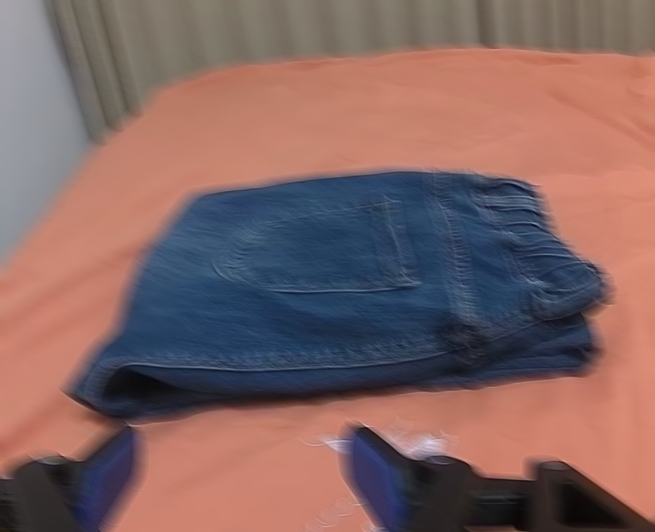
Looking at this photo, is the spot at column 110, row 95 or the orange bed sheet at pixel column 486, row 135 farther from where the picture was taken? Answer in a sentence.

In this photo, of the spot at column 110, row 95 and the orange bed sheet at pixel column 486, row 135, the more distant one is the spot at column 110, row 95.

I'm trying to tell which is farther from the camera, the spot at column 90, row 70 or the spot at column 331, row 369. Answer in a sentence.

Of the spot at column 90, row 70 and the spot at column 331, row 369, the more remote from the camera is the spot at column 90, row 70.

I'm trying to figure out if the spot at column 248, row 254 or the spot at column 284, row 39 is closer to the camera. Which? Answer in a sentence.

Of the spot at column 248, row 254 and the spot at column 284, row 39, the camera is closer to the spot at column 248, row 254.

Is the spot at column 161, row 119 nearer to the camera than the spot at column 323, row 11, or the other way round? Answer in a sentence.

The spot at column 323, row 11 and the spot at column 161, row 119 differ in depth, and the closer of them is the spot at column 161, row 119.

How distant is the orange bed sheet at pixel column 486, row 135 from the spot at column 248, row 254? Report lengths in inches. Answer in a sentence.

Measured in 3D, the distance from the spot at column 248, row 254 to the orange bed sheet at pixel column 486, row 135 is 16.5 inches.

